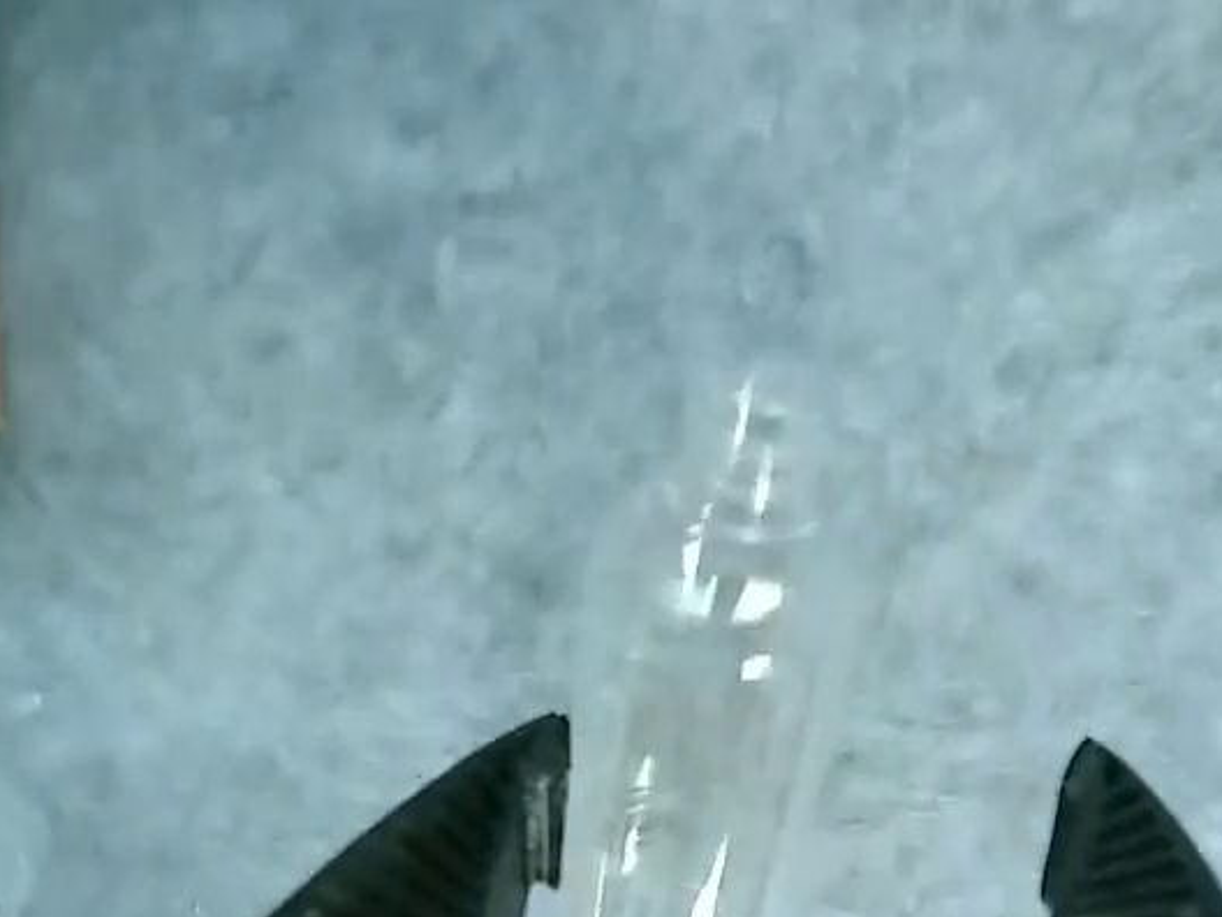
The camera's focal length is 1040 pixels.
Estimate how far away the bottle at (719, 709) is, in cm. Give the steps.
Real size ≈ 4.7 cm
Edges: (573, 699), (836, 717)
Size in pixels = √((836 - 573)² + (717 - 699)²) = 264 px
Depth = focal length · real size / size in pixels = 1040 · 4.7 / 264 = 18.5 cm
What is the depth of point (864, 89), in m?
0.135
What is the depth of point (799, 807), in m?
0.195
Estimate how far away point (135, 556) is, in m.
0.175
